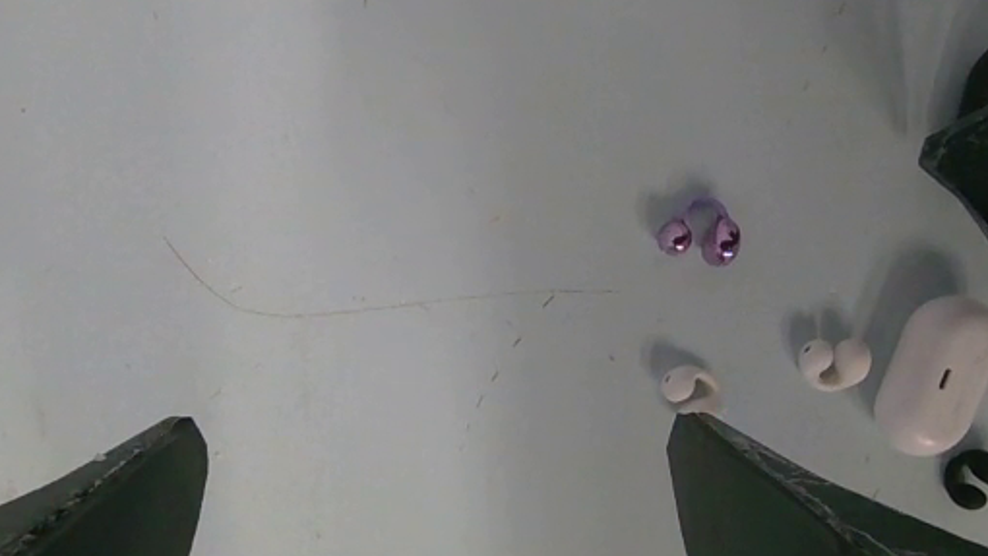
<question>Please say if the black earbud @ (977, 463) is on the left or right of the tool.</question>
<answer>Right</answer>
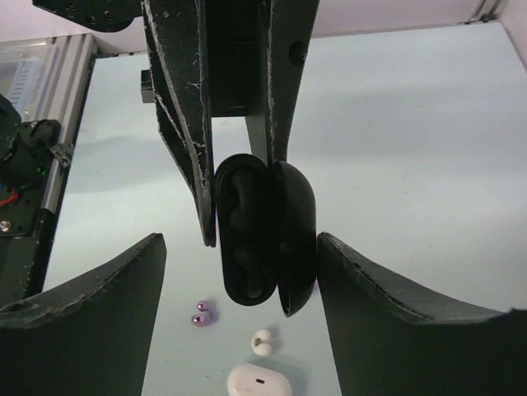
<question>Please say if the white earbud @ (258, 342) is on the left or right of the tool.</question>
<answer>Right</answer>
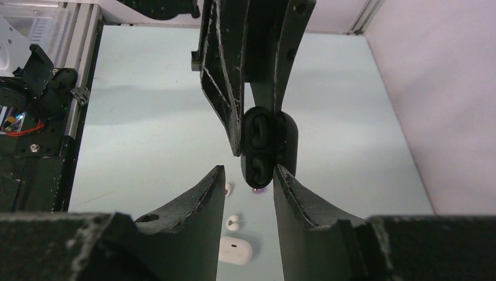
<question>Please say if the white earbud @ (233, 226) is on the left or right of the tool.</question>
<answer>Left</answer>
